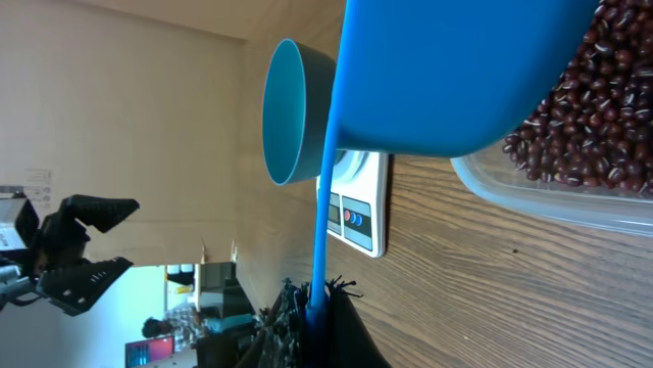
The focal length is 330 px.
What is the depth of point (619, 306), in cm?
17.8
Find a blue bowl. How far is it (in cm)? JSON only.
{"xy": [309, 62], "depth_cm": 32.6}
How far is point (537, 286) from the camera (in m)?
0.218
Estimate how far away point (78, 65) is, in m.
0.876
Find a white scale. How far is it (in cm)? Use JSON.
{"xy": [357, 209], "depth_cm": 39.1}
